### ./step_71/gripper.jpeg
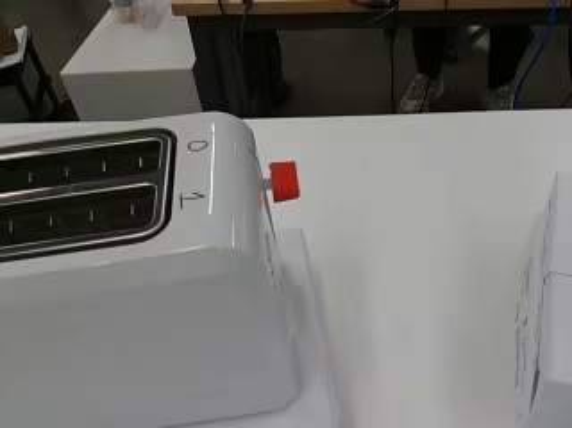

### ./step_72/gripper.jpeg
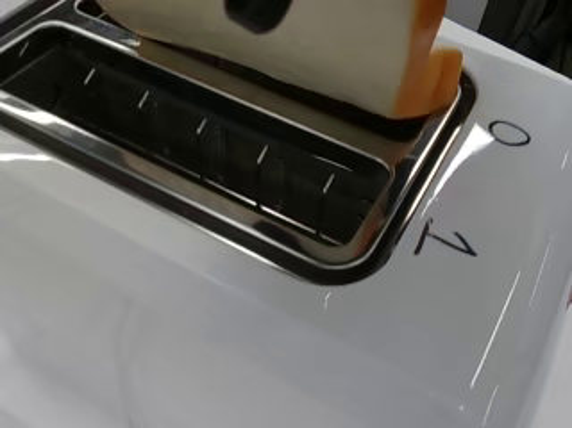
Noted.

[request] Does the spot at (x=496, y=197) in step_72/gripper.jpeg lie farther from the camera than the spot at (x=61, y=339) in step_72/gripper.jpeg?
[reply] Yes
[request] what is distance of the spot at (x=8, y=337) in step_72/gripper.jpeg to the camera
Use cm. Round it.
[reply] 38 centimetres from the camera.
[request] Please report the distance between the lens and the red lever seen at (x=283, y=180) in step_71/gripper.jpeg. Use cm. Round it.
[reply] Close to 39 centimetres.
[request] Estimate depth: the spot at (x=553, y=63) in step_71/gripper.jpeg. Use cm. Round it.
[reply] 205 centimetres from the camera.
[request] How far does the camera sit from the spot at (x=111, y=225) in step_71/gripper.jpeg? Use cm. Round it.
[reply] 32 centimetres from the camera.
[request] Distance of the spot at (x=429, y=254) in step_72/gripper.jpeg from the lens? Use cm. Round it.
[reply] Close to 41 centimetres.
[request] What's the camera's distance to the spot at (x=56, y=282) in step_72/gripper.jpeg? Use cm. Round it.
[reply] Somewhere near 40 centimetres.
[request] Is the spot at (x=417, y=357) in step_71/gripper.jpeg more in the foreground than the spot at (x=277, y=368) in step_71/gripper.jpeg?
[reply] No
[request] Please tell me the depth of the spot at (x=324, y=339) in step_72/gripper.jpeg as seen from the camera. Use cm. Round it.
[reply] That's 37 centimetres.
